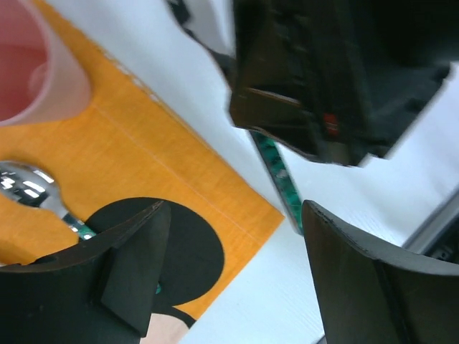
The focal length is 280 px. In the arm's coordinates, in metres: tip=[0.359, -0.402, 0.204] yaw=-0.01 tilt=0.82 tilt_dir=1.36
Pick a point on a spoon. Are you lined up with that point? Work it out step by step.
Spoon: at (29, 190)
Where the gripper would land if lowered vertically: (205, 178)
Error right in the picture ≈ -0.176 m
Error up in the picture ≈ -0.007 m
Picture right, in the arm's axes = (cos(yaw), sin(yaw)) = (cos(-0.01), sin(-0.01)) = (1.000, -0.010)
Picture up, in the arm's axes = (-sin(yaw), cos(yaw)) = (0.010, 1.000)
Move = error right * picture right + error up * picture up = -0.176 * (1.000, -0.010) + (-0.007) * (0.010, 1.000) = (-0.176, -0.005) m
New position = tip + move = (0.359, -0.402) + (-0.176, -0.005) = (0.183, -0.407) m
Length of the move = sqrt((-0.176)^2 + (-0.005)^2) = 0.176 m
Lined up (within 0.02 m)? 0.176 >= 0.02, so no
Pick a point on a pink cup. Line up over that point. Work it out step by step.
Pink cup: at (29, 64)
Where the gripper would land if lowered vertically: (205, 178)
Error right in the picture ≈ -0.165 m
Error up in the picture ≈ 0.111 m
Picture right, in the arm's axes = (cos(yaw), sin(yaw)) = (cos(-0.01), sin(-0.01)) = (1.000, -0.010)
Picture up, in the arm's axes = (-sin(yaw), cos(yaw)) = (0.010, 1.000)
Move = error right * picture right + error up * picture up = -0.165 * (1.000, -0.010) + 0.111 * (0.010, 1.000) = (-0.164, 0.113) m
New position = tip + move = (0.359, -0.402) + (-0.164, 0.113) = (0.195, -0.289) m
Length of the move = sqrt((-0.164)^2 + 0.113^2) = 0.199 m
Already lined up (within 0.02 m)? 0.199 >= 0.02, so no
